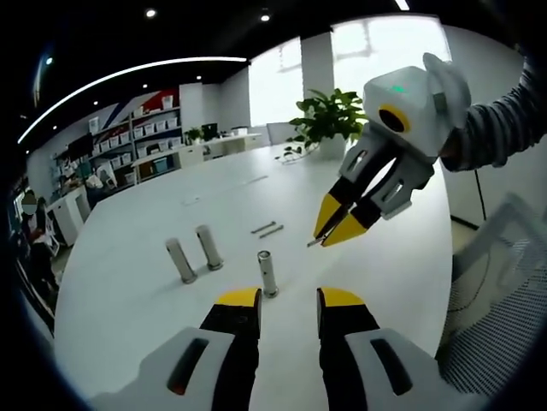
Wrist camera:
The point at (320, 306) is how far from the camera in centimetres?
8.6
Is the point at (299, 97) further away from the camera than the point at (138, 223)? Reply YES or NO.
YES
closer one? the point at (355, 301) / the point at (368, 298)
point at (355, 301)
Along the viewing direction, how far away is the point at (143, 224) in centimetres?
35.9
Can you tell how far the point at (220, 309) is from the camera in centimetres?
7.5
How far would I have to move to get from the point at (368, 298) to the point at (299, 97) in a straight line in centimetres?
356.0
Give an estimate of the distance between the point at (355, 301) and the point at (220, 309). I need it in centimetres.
7.0
